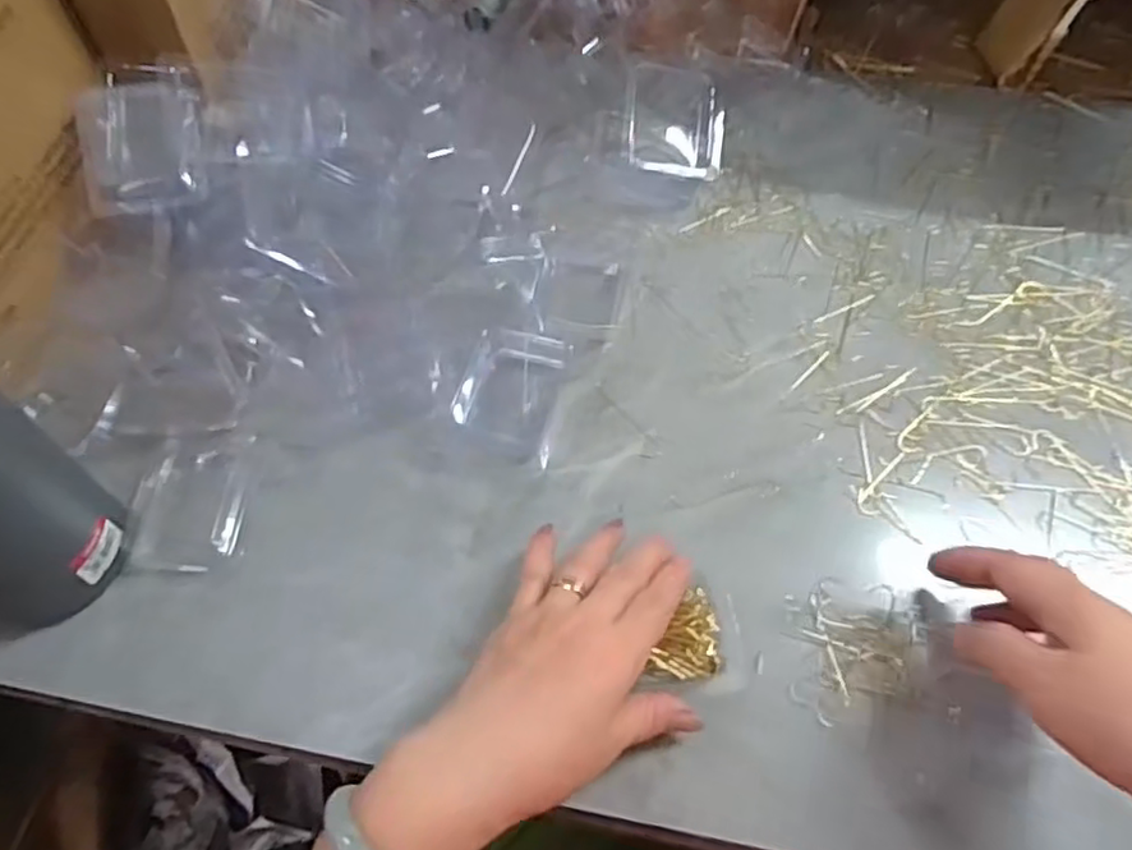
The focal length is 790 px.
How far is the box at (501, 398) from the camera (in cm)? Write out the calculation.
Opposite edges: (528, 334), (484, 461)
Real size ≈ 8.4 cm
Size in the image = √((528 − 484)² + (461 − 334)²) = 134 px
Distance from the camera = focal length × real size ÷ size in the image = 790 × 8.4 ÷ 134 = 49.5 cm
